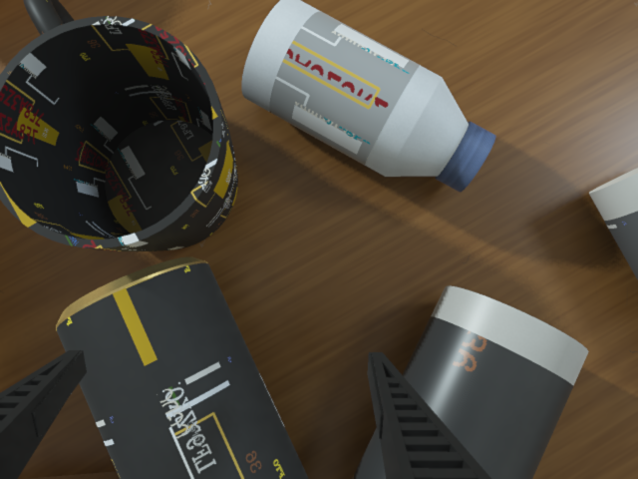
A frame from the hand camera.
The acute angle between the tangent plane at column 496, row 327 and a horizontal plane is 28°.
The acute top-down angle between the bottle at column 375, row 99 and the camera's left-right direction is 30°.
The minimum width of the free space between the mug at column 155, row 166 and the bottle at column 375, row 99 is 1.6cm.
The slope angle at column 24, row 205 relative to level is 87°.
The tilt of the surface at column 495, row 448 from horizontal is 4°.
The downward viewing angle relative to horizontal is 83°.
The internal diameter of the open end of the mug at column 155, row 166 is 7.8cm.
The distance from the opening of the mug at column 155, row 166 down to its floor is 7.8cm.
